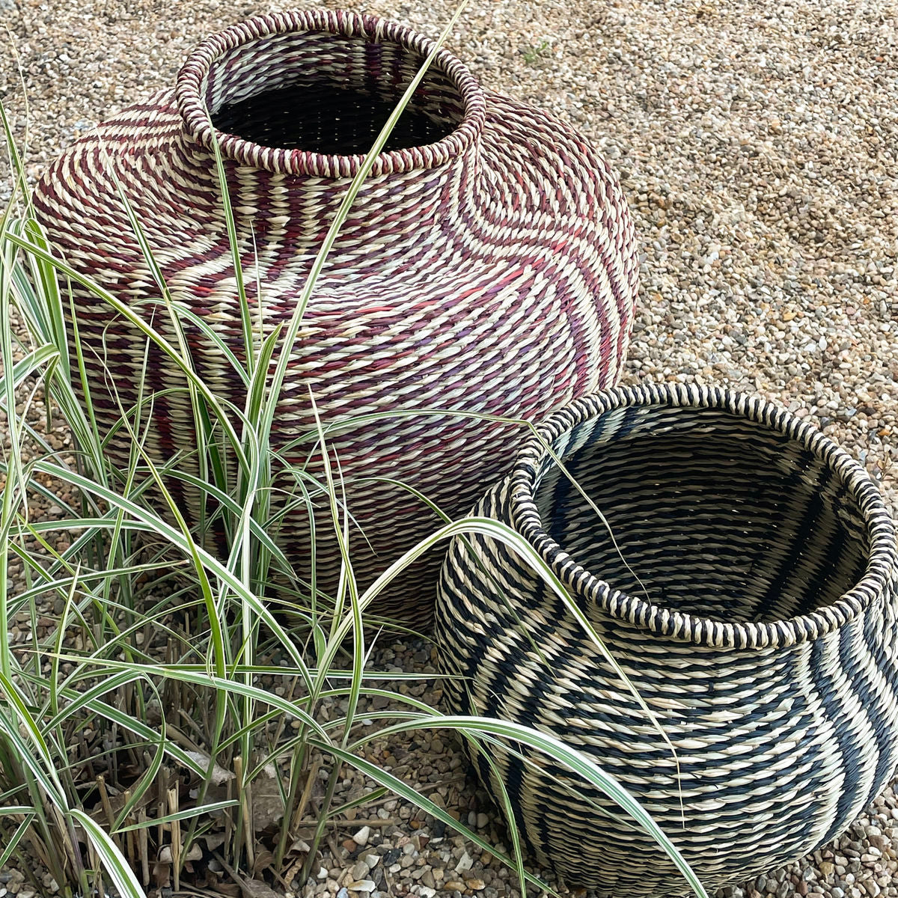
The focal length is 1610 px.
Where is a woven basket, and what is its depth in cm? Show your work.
Pixel: (394, 284)
Endpoints: (89, 136), (610, 383)
Size in pixels = √((610 − 89)² + (383 − 136)²) = 577 px
Actual size ≈ 45.3 cm
Distance = focal length × actual size ÷ size in pixels = 1610 × 45.3 ÷ 577 = 126.4 cm
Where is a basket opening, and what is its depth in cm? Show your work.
Pixel: (705, 513)
Endpoints: (540, 471), (866, 557)
Size in pixels = √((866 − 540)² + (557 − 471)²) = 337 px
Actual size ≈ 28.3 cm
Distance = focal length × actual size ÷ size in pixels = 1610 × 28.3 ÷ 337 = 135.2 cm
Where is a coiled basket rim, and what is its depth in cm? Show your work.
Pixel: (307, 157)
Endpoints: (175, 84), (485, 108)
Size in pixels = √((485 − 175)² + (108 − 84)²) = 311 px
Actual size ≈ 24.8 cm
Distance = focal length × actual size ÷ size in pixels = 1610 × 24.8 ÷ 311 = 128.4 cm
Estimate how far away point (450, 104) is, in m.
1.394
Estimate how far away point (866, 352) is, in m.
1.760
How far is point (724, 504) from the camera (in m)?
1.372
